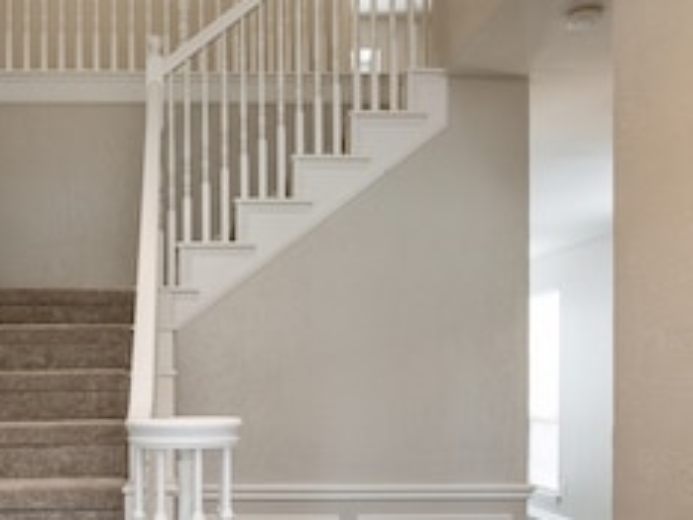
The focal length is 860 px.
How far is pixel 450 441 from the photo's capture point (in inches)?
153

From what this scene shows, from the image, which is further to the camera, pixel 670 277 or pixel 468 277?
pixel 468 277

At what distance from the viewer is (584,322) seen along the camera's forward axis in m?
8.28

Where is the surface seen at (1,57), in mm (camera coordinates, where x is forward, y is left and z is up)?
(5446, 2222, 1287)

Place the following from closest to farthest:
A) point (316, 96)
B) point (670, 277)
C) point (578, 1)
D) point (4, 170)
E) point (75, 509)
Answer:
point (670, 277) < point (75, 509) < point (578, 1) < point (316, 96) < point (4, 170)

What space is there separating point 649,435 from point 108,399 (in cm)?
198

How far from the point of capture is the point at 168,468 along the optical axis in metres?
1.73

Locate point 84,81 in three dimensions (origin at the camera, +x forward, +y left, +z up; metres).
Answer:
(4.85, 1.49, 0.99)

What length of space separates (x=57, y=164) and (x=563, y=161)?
3017mm

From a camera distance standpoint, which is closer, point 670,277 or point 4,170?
point 670,277

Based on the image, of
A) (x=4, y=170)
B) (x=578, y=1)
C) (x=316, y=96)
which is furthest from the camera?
(x=4, y=170)

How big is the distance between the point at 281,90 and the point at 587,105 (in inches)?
60.5

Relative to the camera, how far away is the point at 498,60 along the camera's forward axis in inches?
155

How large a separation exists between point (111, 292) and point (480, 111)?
1865 millimetres

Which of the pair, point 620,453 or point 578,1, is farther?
point 578,1

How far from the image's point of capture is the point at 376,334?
388 cm

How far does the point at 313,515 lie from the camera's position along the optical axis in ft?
12.2

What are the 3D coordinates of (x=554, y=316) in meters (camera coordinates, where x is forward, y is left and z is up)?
(9.15, -2.02, -0.63)

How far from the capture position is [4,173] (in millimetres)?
4677

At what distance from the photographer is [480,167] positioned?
4078 mm

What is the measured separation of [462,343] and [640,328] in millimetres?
1701

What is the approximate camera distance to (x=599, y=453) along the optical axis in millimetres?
7837

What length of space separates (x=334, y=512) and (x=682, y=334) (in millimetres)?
2041
